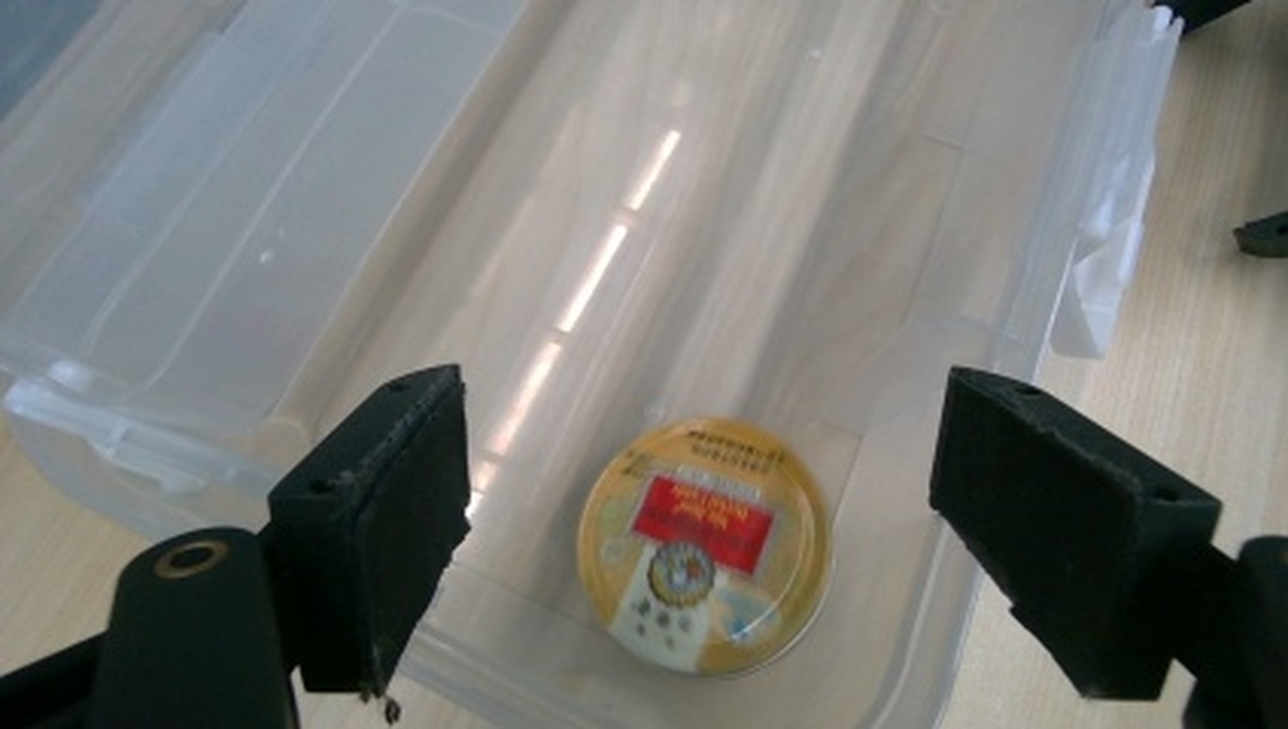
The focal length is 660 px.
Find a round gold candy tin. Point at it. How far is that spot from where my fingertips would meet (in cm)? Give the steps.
Where the fingertips would meet: at (700, 408), depth: about 11.4 cm
Round gold candy tin: at (703, 539), depth: about 18.6 cm
Forward = object depth - fingertip depth = 18.6 - 11.4 = 7.2 cm
Right of the fingertips: about 0.7 cm
Down from the fingertips: about 4.2 cm
Distance = sqrt(forward^2 + right^2 + down^2) = sqrt(7.2^2 + 0.7^2 + 4.2^2) = 8.4 cm
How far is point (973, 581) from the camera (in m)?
0.206
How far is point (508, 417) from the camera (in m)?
0.229
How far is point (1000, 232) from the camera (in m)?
0.243
